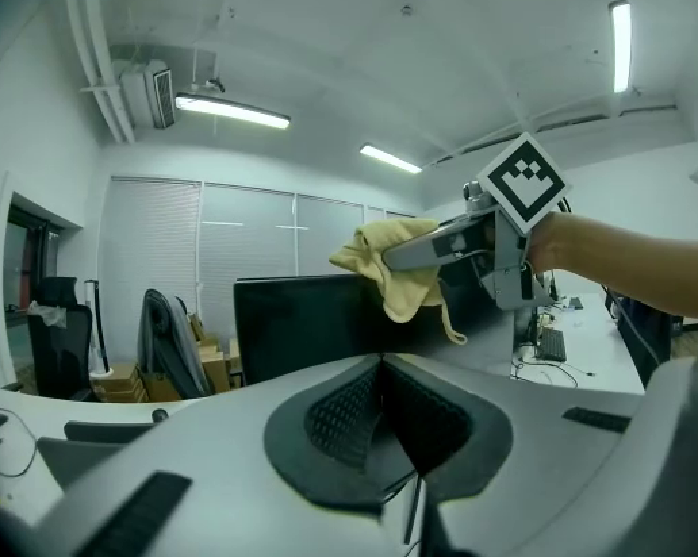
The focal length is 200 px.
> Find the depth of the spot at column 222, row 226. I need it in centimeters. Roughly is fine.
222 cm
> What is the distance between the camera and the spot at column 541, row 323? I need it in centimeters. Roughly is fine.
101 cm
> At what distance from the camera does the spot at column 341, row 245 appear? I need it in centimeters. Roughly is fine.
309 cm
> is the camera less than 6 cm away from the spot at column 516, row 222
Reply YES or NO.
NO
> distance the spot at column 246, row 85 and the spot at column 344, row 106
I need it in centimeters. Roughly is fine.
138 cm
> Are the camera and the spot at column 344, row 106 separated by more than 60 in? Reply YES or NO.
YES
